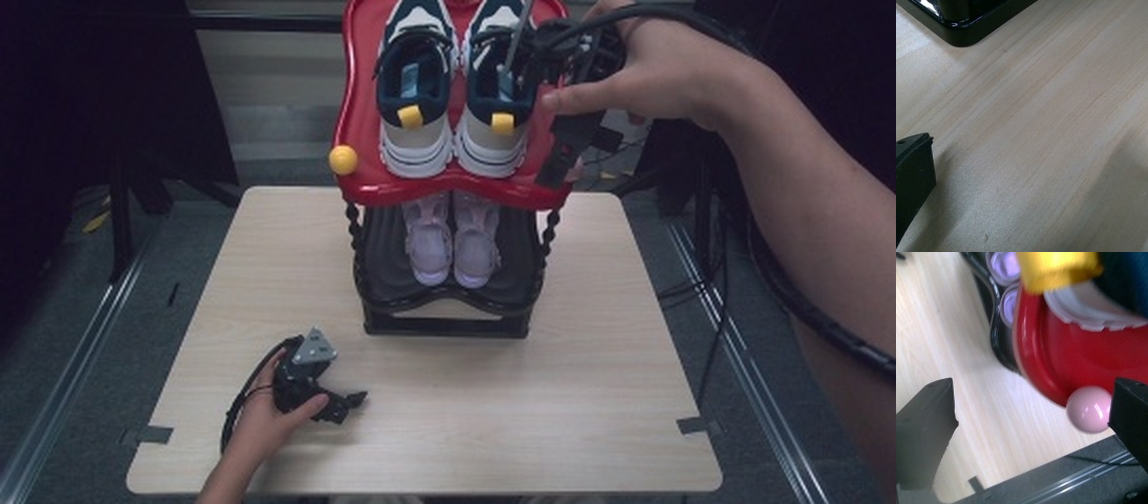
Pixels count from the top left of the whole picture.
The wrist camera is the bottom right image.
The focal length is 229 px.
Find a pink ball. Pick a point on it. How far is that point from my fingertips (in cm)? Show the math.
Where the fingertips would meet: pixel (1030, 390), depth ≈ 11.2 cm
Pink ball: pixel (1088, 409), depth ≈ 14.3 cm
Ahead = object depth − fingertip depth = 14.3 − 11.2 = 3.1 cm
Right of the fingertips ≈ 3.9 cm
Down from the fingertips ≈ 1.3 cm
Total distance = √(ahead² + right² + down²) = √(3.1² + 3.9² + 1.3²) = 5.1 cm
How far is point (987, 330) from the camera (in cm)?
46.2
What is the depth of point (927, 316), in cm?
44.0
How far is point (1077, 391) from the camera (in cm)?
15.4
